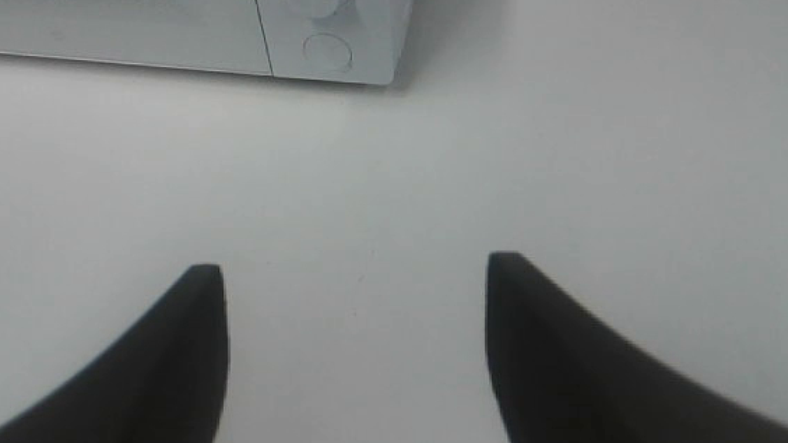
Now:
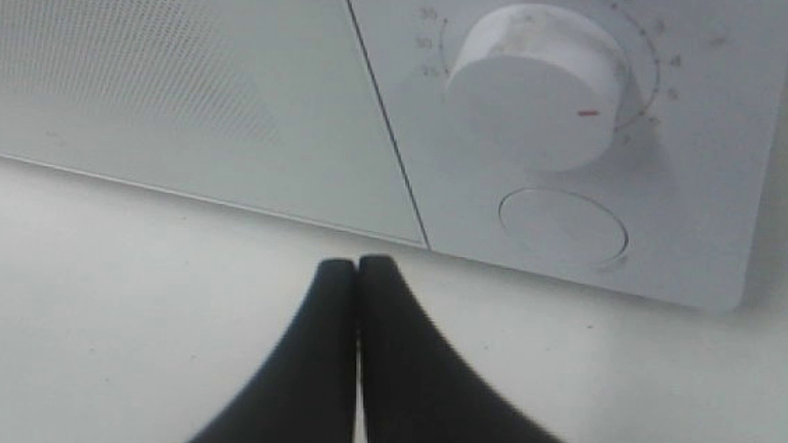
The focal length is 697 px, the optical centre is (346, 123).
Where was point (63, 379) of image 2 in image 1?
[86, 151]
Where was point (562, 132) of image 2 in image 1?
[323, 0]
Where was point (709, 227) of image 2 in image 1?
[377, 43]
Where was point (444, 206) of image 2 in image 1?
[280, 49]
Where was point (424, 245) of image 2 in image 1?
[270, 73]
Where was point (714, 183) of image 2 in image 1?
[376, 23]
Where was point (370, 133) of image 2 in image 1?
[248, 14]
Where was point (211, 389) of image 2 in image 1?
[171, 144]
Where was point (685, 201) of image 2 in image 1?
[368, 32]
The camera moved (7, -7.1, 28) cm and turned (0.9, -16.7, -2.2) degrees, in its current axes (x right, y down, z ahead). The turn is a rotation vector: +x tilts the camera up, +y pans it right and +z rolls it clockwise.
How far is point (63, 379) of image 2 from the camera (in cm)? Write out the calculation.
Same point in image 1: (86, 151)
Lens distortion: small
Corrected for the turn = (86, 151) rotated by (-0.9, 16.7, 2.2) degrees = (299, 154)
Shift in x = 299 - 63 = 236 px
Pixels from centre = 299 - 346 = -47 px
Depth = (focal length · move right - pixels from centre · move ahead) / shift = (697 · 7 - (-47) · 28) / 236 = (4879 - (-1316)) / 236 = 6195 / 236 = 26.2 cm
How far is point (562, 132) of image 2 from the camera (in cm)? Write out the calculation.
Same point in image 1: (323, 0)
Lens distortion: small
Corrected for the turn = (323, 0) rotated by (-0.9, 16.7, 2.2) degrees = (535, 10)
Shift in y = 10 - 132 = -122 px
Pixels from centre = 10 - 123 = -113 px
Depth = (focal length · move down - pixels from centre · move ahead) / shift = (697 · (-7.1) - (-113) · 28) / (-122) = (-4948.7 - (-3164)) / (-122) = -1784.7 / (-122) = 14.6 cm
